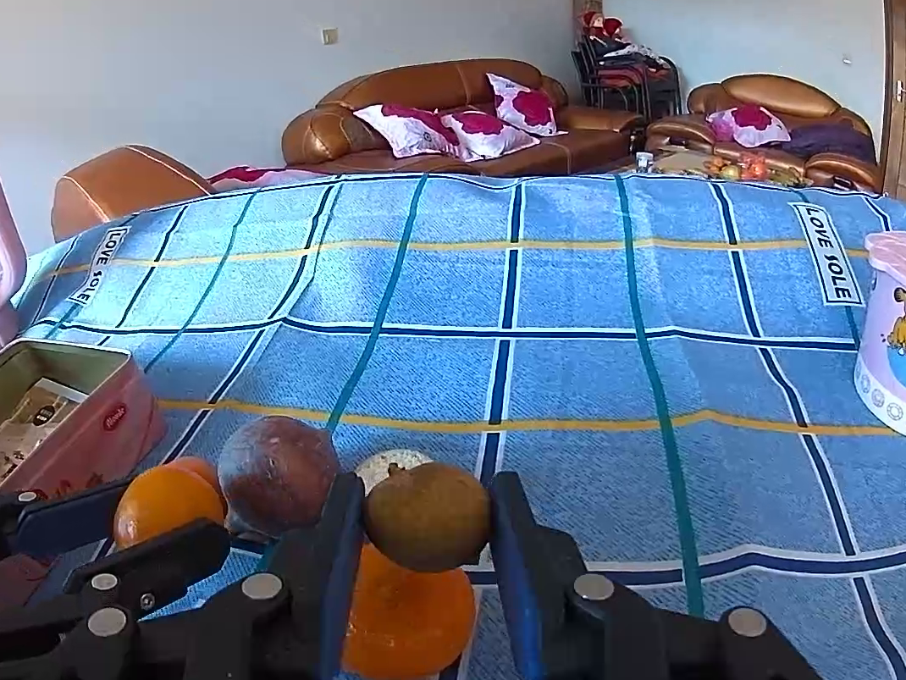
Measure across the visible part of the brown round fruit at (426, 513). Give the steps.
Actual span ~ 2.4 cm
Opposite edges: (426, 463), (426, 571)
Span in pixels = 571 - 463 = 108 px
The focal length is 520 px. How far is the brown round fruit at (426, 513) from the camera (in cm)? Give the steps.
Depth = focal length * actual span / span in pixels = 520 * 2.4 / 108 = 11.6 cm
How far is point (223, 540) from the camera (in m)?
0.140
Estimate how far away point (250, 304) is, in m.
0.361
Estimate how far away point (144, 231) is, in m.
0.442
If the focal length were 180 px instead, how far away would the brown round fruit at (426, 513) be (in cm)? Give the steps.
Depth = focal length * actual span / span in pixels = 180 * 2.4 / 108 = 4.0 cm
